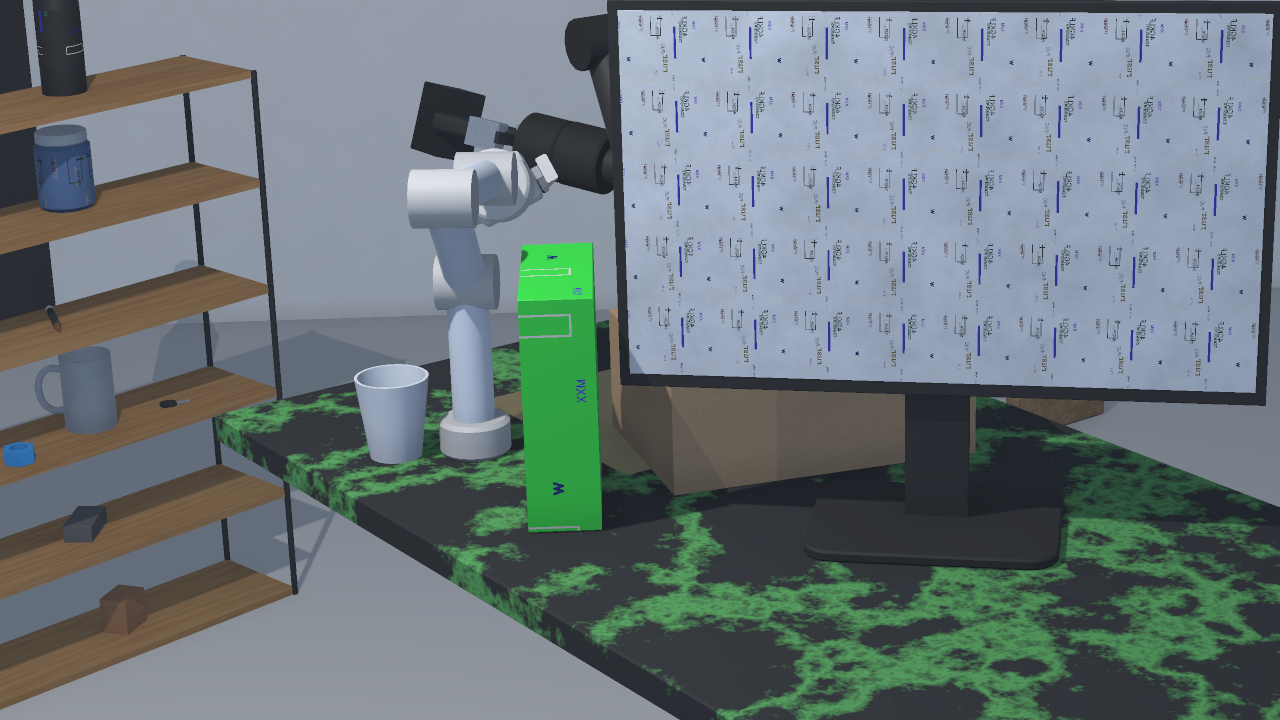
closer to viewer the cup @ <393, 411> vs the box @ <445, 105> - The cup
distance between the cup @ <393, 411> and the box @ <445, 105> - 0.68 metres
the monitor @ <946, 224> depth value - 2.22 metres
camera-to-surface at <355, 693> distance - 3.53 metres
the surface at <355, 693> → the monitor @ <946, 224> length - 1.57 metres
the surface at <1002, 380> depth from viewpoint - 2.26 metres
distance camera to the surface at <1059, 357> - 2.24 metres
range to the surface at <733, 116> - 2.22 metres
